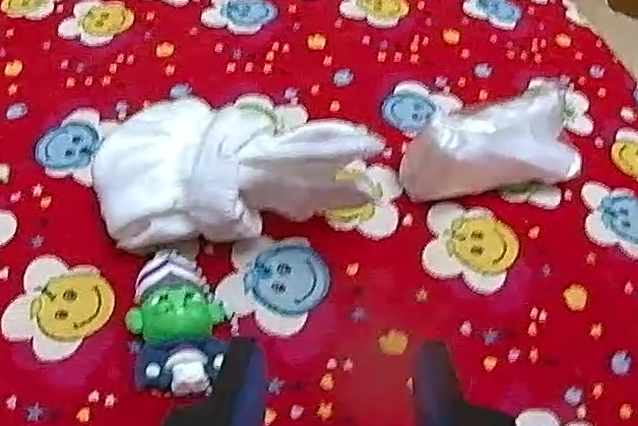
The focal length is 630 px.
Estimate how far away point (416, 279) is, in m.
0.21
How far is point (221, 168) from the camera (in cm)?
18.0
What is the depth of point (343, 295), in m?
0.20
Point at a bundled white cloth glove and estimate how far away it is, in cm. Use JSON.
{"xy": [182, 172], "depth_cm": 18.1}
